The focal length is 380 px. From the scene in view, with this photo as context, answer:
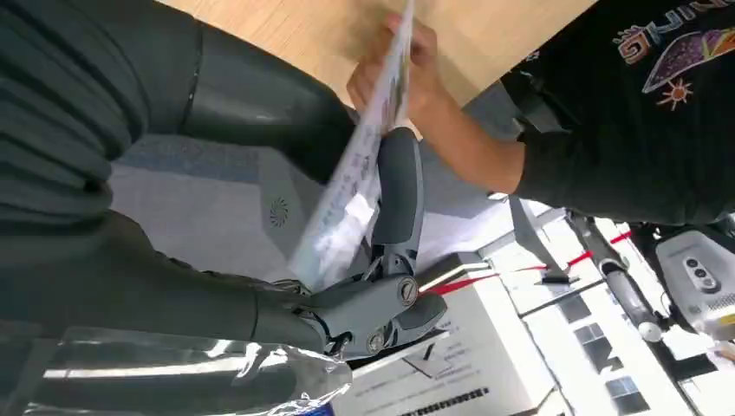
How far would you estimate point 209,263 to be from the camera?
2.550 metres

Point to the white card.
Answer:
(346, 209)

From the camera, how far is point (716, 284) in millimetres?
1353

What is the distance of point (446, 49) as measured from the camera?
53.9 centimetres

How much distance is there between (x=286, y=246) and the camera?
1.162 metres

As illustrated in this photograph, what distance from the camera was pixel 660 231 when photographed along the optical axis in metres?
1.533
